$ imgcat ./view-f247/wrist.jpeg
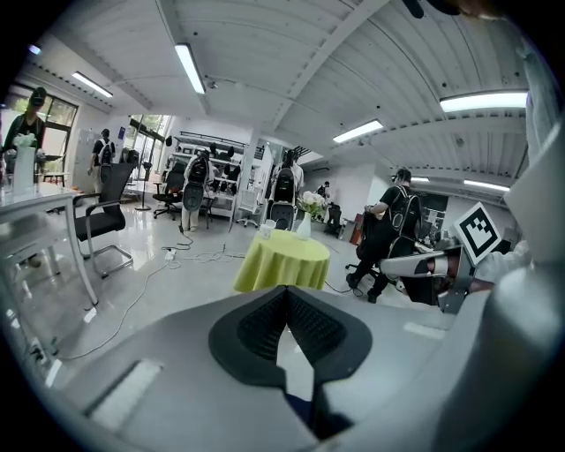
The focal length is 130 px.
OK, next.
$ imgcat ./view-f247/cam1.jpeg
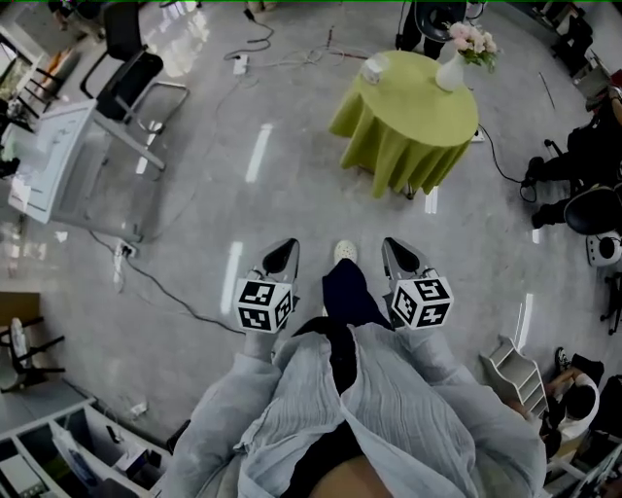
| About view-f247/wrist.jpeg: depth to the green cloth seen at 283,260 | 0.6 m |
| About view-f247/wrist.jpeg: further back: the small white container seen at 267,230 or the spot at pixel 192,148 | the spot at pixel 192,148 |
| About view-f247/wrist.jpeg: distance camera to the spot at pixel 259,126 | 3.2 m |
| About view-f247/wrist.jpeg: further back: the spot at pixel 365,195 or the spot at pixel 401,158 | the spot at pixel 365,195 |
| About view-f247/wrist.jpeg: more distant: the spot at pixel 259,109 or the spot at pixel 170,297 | the spot at pixel 259,109 |
